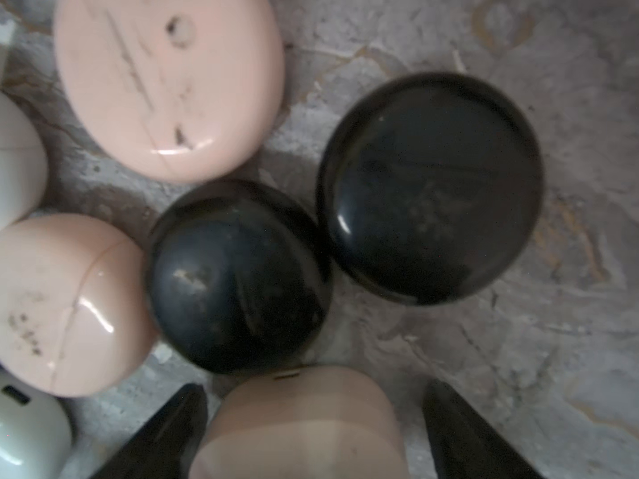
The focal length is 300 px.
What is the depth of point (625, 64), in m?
0.071
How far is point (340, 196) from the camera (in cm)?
6.5
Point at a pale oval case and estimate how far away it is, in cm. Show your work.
Position in the image: (66, 329)
Endpoints: (45, 216), (76, 396)
Size in pixels = sqrt((76 - 45)**2 + (396 - 216)**2) = 183 px
Real size ~ 4.7 cm
Depth = focal length * real size / size in pixels = 300 * 4.7 / 183 = 7.7 cm
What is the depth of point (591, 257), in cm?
8.2
